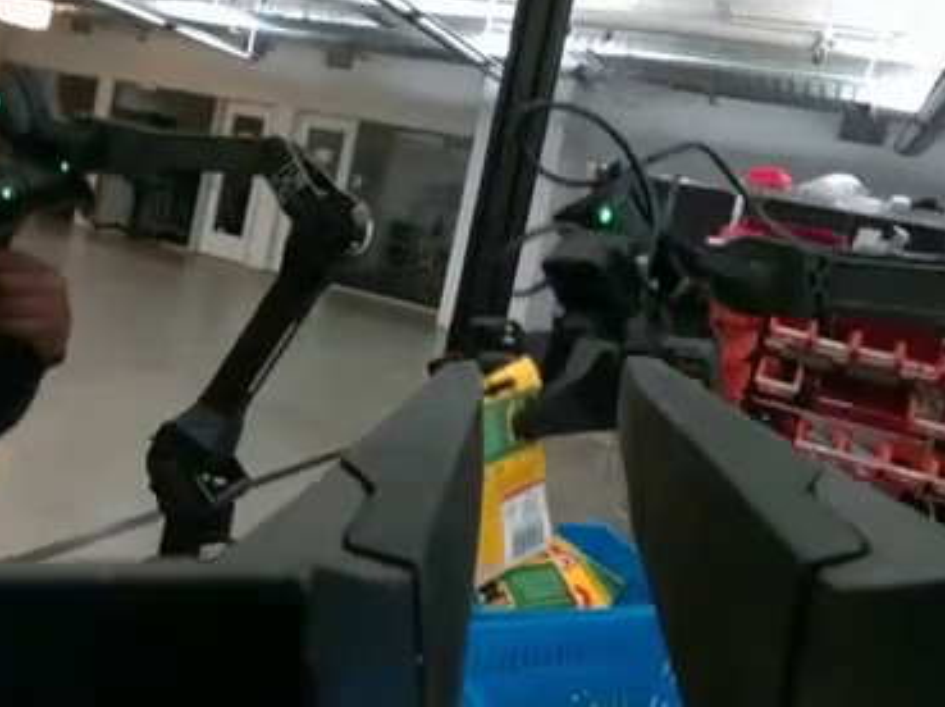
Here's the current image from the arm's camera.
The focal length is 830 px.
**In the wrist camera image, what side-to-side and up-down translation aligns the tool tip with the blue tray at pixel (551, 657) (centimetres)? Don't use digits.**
right by three centimetres and down by twenty-nine centimetres

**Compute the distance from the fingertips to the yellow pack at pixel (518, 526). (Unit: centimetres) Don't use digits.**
forty centimetres

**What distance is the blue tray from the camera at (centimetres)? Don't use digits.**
forty-three centimetres

